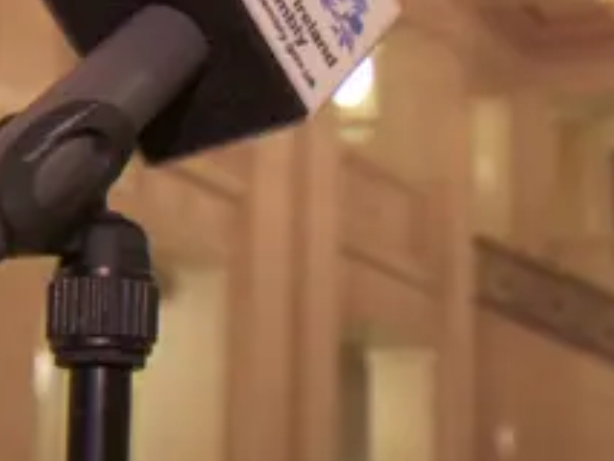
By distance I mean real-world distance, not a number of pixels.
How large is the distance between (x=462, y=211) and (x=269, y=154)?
409 centimetres

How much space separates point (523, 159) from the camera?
18.7 metres

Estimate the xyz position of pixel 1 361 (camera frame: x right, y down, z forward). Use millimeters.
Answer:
(-1523, 652, 8445)

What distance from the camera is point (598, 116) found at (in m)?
21.9

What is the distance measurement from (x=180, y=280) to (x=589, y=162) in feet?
38.6

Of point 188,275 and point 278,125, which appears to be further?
point 188,275

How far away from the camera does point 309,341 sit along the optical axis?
12.2 metres

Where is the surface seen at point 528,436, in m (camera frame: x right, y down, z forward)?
(2.13, 1.98, 16.01)

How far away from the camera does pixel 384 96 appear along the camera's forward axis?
1568cm

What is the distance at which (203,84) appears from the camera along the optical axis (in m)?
1.81

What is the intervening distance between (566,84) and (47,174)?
17.4 meters

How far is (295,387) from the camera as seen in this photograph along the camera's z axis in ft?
39.5

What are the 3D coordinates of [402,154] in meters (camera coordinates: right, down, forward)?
(0.88, -0.71, 15.41)

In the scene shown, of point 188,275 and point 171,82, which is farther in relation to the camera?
point 188,275

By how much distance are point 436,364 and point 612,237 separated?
415 cm

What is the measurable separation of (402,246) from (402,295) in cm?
52

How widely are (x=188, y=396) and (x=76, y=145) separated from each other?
969 centimetres

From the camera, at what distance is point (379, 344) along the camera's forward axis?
15.0 metres

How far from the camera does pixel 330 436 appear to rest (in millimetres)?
12361

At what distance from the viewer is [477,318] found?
635 inches
